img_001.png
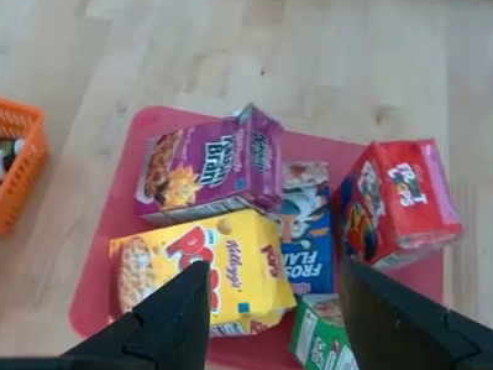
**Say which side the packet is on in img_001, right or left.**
right

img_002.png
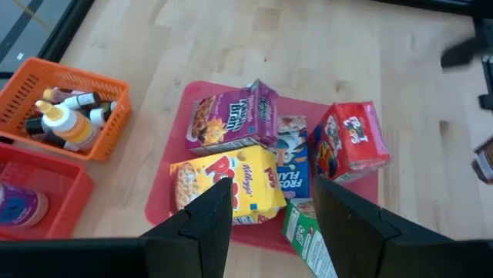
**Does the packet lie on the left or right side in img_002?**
right

